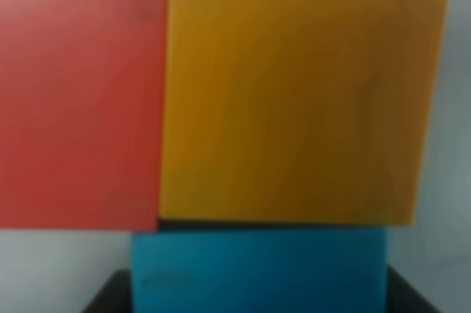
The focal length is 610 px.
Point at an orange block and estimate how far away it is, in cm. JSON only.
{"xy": [304, 51], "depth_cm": 8.7}
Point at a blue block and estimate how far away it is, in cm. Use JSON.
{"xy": [241, 305], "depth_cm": 10.0}
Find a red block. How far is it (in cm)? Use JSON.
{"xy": [34, 51], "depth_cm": 8.7}
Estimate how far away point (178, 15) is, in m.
0.086
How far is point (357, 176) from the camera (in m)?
0.091
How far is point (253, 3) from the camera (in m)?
0.086
